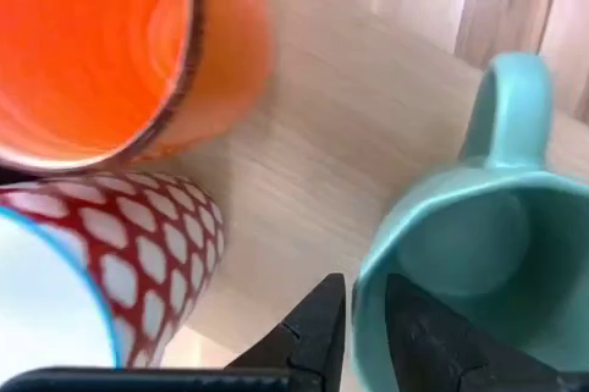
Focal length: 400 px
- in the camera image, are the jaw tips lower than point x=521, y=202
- Yes
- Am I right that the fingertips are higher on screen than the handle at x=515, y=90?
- No
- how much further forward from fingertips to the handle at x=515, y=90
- About 1.2 centimeters
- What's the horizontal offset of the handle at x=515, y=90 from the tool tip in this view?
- Right by 3.7 centimeters
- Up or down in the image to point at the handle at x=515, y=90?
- Up
